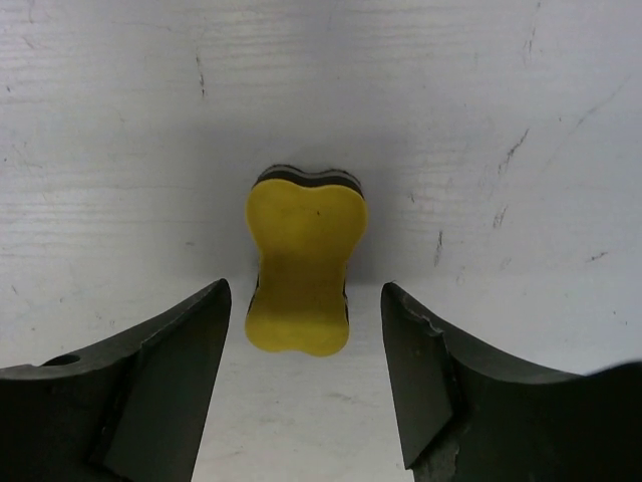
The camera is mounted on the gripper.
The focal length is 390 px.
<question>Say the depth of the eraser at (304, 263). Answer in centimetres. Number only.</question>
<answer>14.0</answer>
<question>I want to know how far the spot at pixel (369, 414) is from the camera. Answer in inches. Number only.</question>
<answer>8.2</answer>
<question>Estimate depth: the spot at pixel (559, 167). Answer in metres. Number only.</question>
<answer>0.144</answer>
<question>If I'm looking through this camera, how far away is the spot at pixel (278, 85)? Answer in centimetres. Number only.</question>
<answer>13.1</answer>
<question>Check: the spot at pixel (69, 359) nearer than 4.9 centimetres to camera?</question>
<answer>no</answer>
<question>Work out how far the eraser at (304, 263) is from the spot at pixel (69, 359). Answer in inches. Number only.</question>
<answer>3.1</answer>
